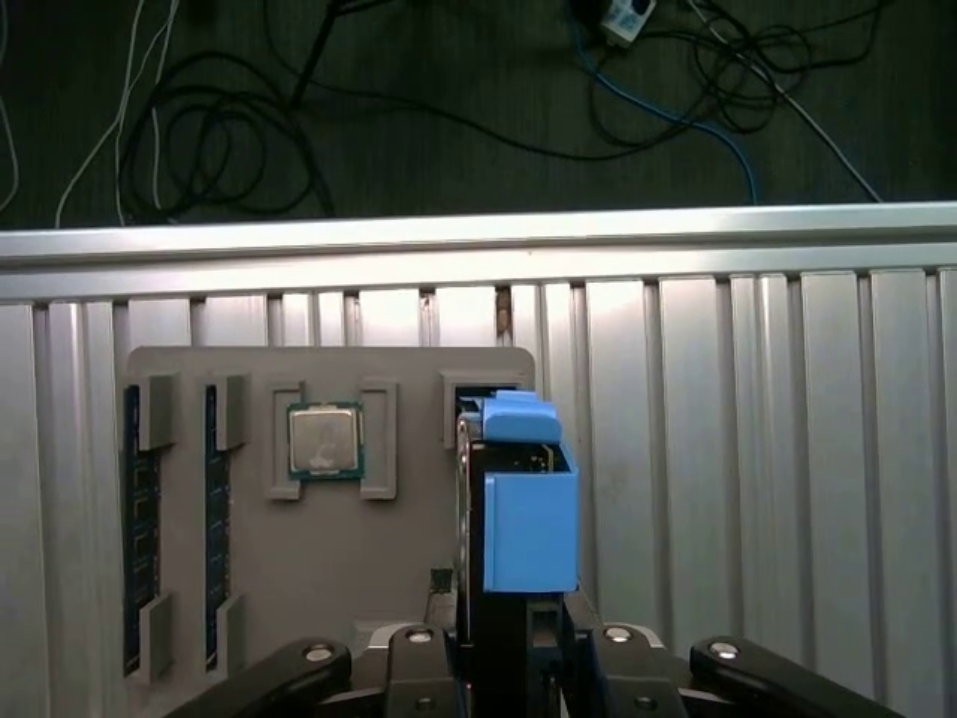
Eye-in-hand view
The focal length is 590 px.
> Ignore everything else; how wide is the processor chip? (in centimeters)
Edge to edge, the processor chip spans 3.5cm.
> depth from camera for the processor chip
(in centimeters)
The camera is separated from the processor chip by 28.8cm.
